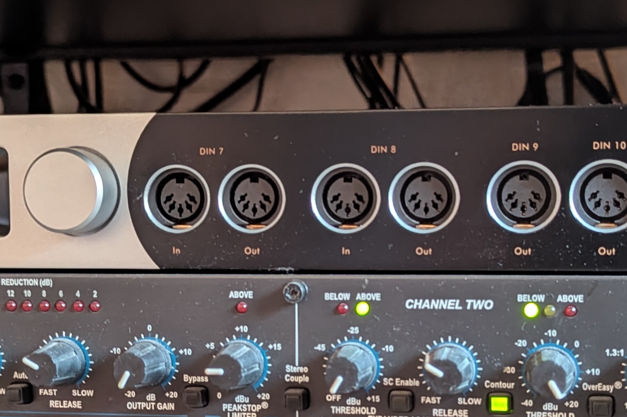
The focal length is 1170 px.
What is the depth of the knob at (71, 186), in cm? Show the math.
Edge pixels: (23, 191), (119, 191)
Actual span ~ 2.7 cm
Span in the image = 119 - 23 = 96 px
Distance from the camera = focal length * actual span / span in the image = 1170 * 2.7 / 96 = 32.9 cm
